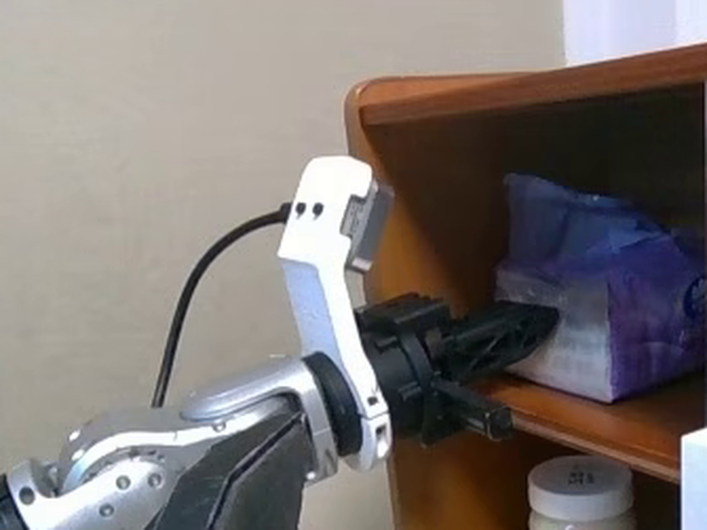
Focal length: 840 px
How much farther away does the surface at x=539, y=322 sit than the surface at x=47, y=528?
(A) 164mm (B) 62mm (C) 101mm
(C) 101mm
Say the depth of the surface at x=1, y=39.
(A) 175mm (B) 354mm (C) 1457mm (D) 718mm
(D) 718mm
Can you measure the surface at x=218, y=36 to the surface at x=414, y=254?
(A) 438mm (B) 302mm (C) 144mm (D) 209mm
(A) 438mm
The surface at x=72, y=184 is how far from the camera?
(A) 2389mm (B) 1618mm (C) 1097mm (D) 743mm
(D) 743mm
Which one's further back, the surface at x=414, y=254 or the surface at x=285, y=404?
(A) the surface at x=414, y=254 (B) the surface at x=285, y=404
(A) the surface at x=414, y=254
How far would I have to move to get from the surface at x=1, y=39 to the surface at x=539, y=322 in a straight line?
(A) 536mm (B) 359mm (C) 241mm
(A) 536mm
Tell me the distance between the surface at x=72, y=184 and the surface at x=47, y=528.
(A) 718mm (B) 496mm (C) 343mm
(B) 496mm
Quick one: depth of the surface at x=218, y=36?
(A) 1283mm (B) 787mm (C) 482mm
(B) 787mm
